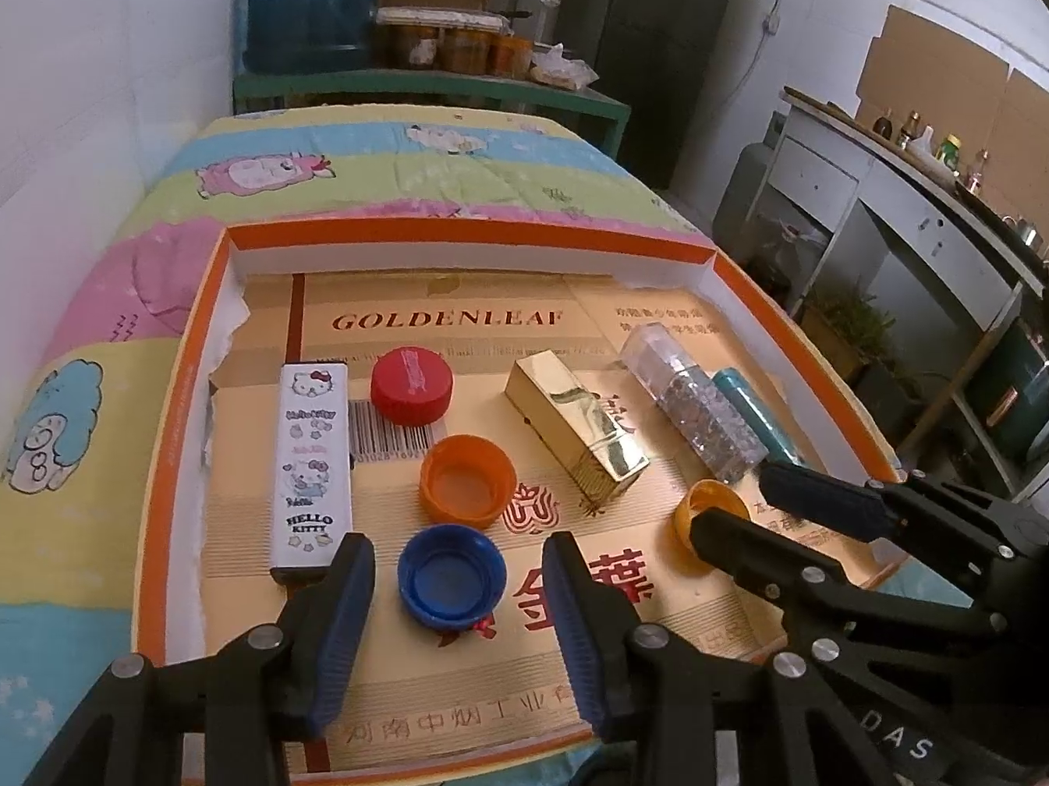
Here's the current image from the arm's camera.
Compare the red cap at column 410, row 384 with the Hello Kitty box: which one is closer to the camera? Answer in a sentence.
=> Comparing the red cap at column 410, row 384 and the Hello Kitty box, the smaller distance from the camera belongs to the Hello Kitty box.
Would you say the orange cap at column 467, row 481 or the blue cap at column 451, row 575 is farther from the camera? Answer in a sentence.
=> In this photo, of the orange cap at column 467, row 481 and the blue cap at column 451, row 575, the more distant one is the orange cap.
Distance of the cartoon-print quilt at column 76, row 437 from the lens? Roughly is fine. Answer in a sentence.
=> From where the picture was taken, the cartoon-print quilt is about 148 mm away.
